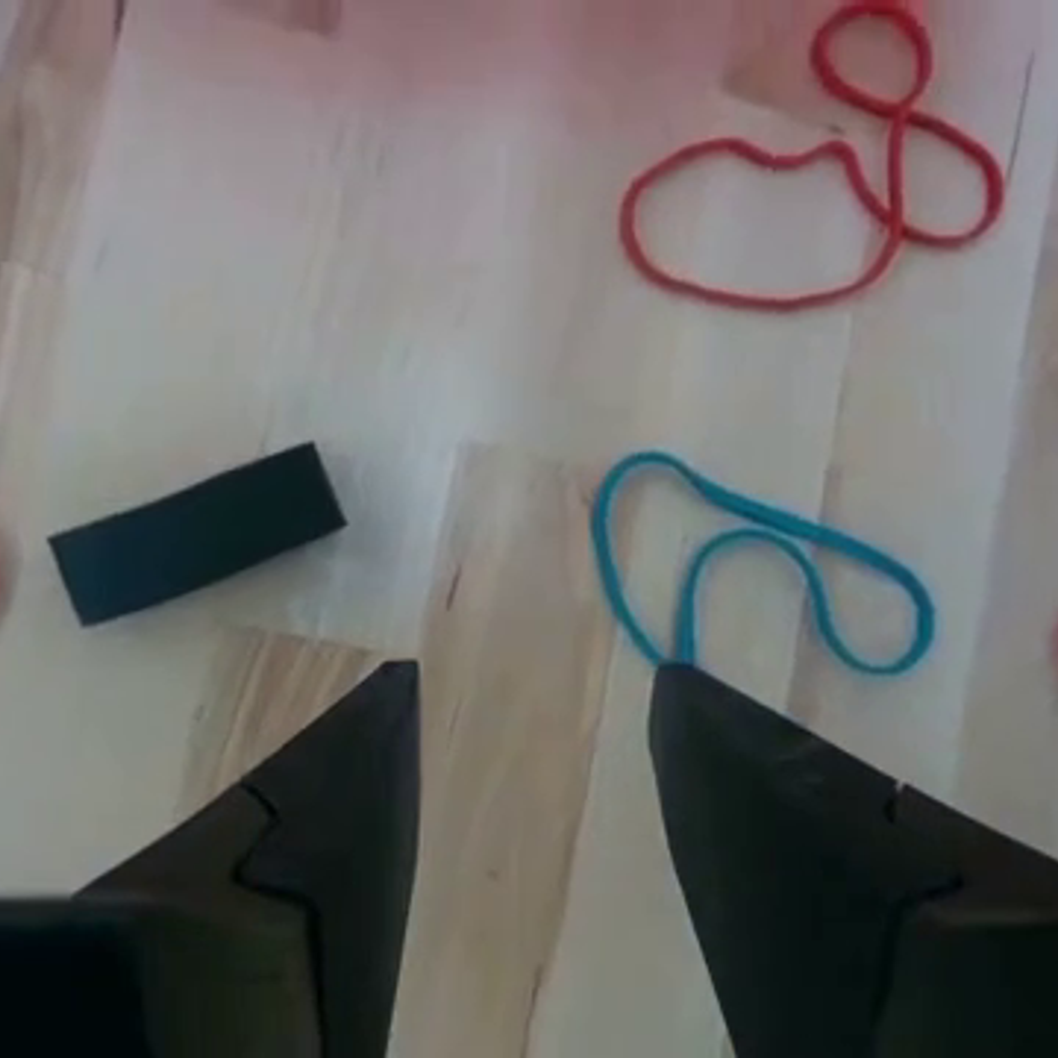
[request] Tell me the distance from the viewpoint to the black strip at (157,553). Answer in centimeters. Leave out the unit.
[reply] 18.2
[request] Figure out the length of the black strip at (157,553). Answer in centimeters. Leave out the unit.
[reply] 5.4
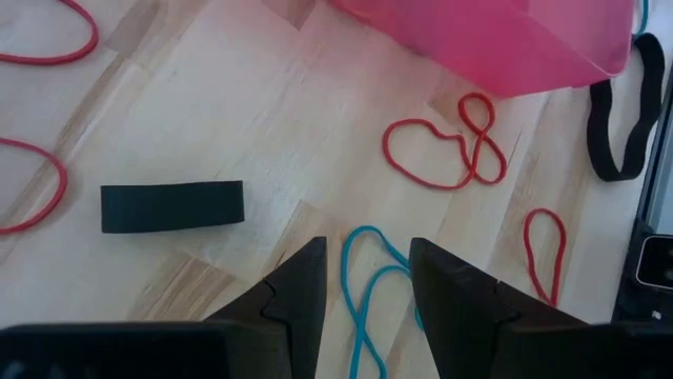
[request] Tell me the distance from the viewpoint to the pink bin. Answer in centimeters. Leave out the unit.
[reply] 17.7
